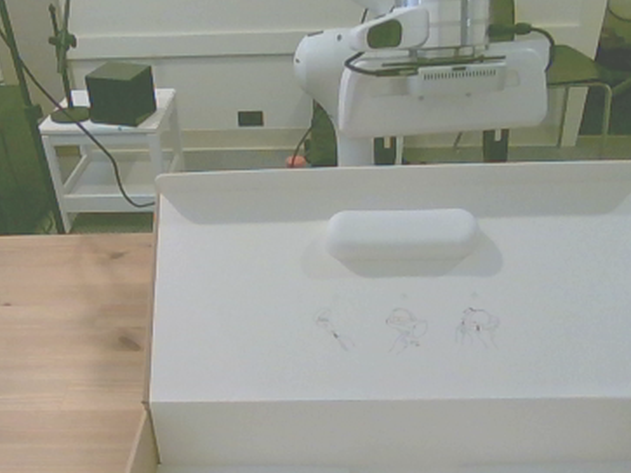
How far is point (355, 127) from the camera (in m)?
0.659
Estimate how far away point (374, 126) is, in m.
0.659
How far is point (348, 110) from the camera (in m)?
0.651
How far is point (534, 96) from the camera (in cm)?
64.8
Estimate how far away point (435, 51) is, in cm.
61.3
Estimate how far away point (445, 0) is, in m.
0.596
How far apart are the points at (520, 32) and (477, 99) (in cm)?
7.3
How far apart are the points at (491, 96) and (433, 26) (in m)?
0.092
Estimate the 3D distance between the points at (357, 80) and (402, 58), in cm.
4.5
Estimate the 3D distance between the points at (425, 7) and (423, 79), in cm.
6.6
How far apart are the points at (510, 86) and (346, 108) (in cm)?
15.5
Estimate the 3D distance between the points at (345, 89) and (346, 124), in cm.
3.3
